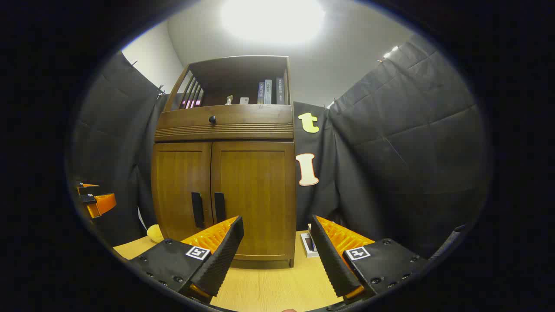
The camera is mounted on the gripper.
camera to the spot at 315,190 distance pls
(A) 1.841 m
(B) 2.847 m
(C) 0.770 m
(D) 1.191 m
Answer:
(D) 1.191 m
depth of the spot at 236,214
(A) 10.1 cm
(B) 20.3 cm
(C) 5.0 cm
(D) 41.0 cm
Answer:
(D) 41.0 cm
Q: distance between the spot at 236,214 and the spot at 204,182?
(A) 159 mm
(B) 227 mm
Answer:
(A) 159 mm
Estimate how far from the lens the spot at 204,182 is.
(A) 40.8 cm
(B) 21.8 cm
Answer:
(A) 40.8 cm
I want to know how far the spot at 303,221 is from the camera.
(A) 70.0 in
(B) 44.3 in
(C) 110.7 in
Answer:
(B) 44.3 in
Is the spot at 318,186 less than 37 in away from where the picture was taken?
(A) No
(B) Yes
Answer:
(A) No
